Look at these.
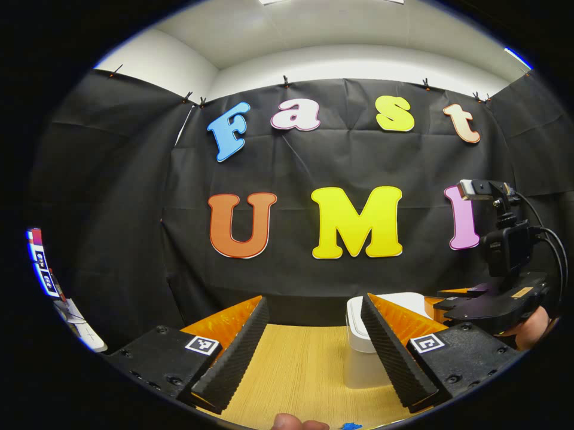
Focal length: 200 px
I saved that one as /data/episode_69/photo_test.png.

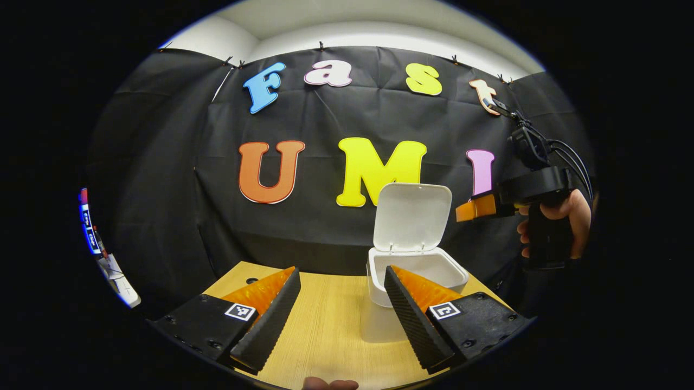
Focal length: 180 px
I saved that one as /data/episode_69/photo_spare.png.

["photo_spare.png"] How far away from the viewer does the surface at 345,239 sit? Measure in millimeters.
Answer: 640mm.
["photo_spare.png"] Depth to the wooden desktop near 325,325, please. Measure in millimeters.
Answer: 347mm.
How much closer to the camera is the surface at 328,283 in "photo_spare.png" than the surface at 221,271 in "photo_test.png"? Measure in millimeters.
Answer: 145mm.
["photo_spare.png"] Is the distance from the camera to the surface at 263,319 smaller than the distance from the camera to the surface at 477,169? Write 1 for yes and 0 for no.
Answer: 1
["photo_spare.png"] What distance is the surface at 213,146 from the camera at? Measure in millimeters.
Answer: 566mm.
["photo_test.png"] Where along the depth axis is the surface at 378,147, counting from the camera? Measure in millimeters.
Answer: 644mm.
